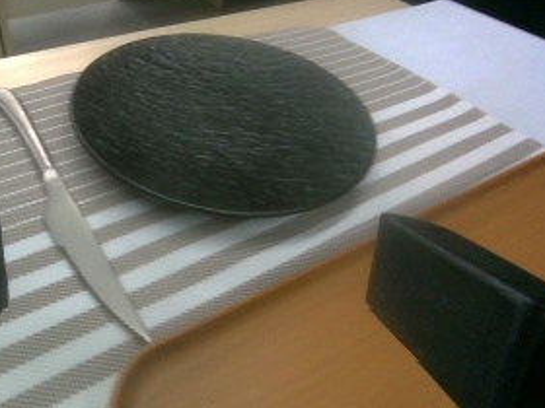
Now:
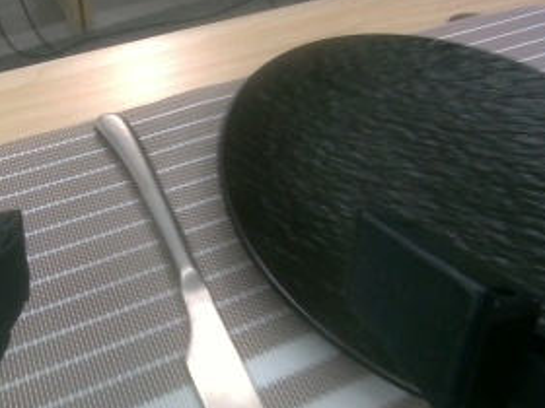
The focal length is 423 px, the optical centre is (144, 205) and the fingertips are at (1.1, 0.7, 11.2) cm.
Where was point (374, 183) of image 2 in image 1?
[181, 118]
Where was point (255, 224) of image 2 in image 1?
[91, 133]
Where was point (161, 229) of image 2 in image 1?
[33, 152]
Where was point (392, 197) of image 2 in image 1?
[191, 124]
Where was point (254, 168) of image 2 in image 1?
[95, 107]
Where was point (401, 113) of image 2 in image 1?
[203, 80]
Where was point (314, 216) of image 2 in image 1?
[135, 134]
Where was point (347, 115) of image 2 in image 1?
[166, 81]
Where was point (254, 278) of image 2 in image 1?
[97, 175]
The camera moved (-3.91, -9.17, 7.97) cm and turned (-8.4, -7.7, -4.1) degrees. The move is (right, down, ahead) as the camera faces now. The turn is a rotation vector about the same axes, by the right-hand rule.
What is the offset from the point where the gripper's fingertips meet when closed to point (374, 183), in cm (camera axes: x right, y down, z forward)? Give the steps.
In image 1: (181, 118)
Lens distortion: small
Corrected for the turn = (181, 118) rotated by (8.4, 7.7, 4.1) degrees = (251, 53)
Disparity in y = 53 − 183 = -130 px
Pixels from centre = 53 − 205 = -152 px
Depth = (focal length × move down − pixels from centre × move ahead) / disparity = (423 × (-9.17) − (-152) × 7.97) / (-130) = (-3878.91 − (-1211.44)) / (-130) = -2667.47 / (-130) = 20.5 cm
Right of the camera ≈ 11.3 cm
Down from the camera ≈ -1.1 cm
Offset = (right, down, depth) − fingertips = (11.3, -1.1, 20.5) − (1.1, 0.7, 11.2) = (10.2, -1.8, 9.3) cm
If I closed now, would that point be between the fingertips? no
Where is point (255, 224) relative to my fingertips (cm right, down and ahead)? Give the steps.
In image 1: (91, 133)
Lens distortion: small
Corrected for the turn = (91, 133) rotated by (8.4, 7.7, 4.1) degrees = (155, 66)
Disparity in y = 66 − 224 = -158 px
Pixels from centre = 66 − 205 = -139 px
Depth = (focal length × move down − pixels from centre × move ahead) / disparity = (423 × (-9.17) − (-139) × 7.97) / (-158) = (-3878.91 − (-1107.83)) / (-158) = -2771.08 / (-158) = 17.5 cm
Right of the camera = (x − centre x) × depth / focal length = (255 − 144) × 17.5 / 423 = 4.6 cm
Down from the camera = (y − centre y) × depth / focal length = (224 − 205) × 17.5 / 423 = 0.8 cm
Offset = (right, down, depth) − fingertips = (4.6, 0.8, 17.5) − (1.1, 0.7, 11.2) = (3.5, 0.1, 6.3) cm
If I closed now, would that point be between the fingertips? no
